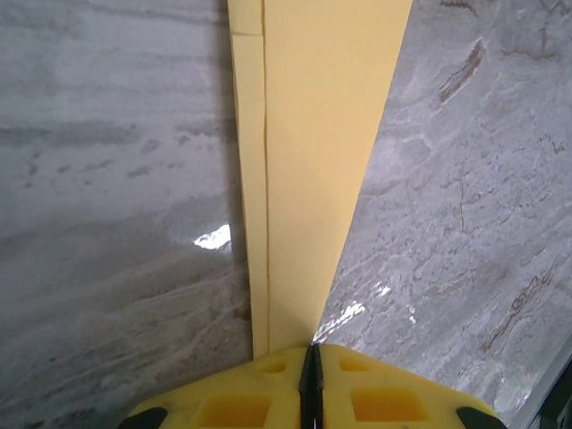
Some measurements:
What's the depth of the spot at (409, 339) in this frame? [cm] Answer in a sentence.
The spot at (409, 339) sits 12 cm from the camera.
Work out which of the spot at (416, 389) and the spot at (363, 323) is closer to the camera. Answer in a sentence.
From the camera's viewpoint, the closer of the spot at (416, 389) and the spot at (363, 323) is the spot at (416, 389).
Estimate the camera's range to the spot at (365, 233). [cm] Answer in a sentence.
Seen from the camera, the spot at (365, 233) lies at a depth of 10 cm.
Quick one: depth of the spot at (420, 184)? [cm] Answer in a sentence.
In this image, the depth of the spot at (420, 184) is roughly 11 cm.
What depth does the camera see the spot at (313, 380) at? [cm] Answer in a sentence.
The spot at (313, 380) appears at a camera distance of 8 cm.
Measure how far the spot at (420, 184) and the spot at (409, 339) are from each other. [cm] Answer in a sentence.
As the crow flies, the spot at (420, 184) to the spot at (409, 339) is 5 cm.
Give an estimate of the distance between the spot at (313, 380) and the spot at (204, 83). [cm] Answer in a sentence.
The distance of the spot at (313, 380) from the spot at (204, 83) is about 6 cm.
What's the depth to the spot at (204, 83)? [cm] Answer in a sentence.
The distance from the camera to the spot at (204, 83) is 6 cm.
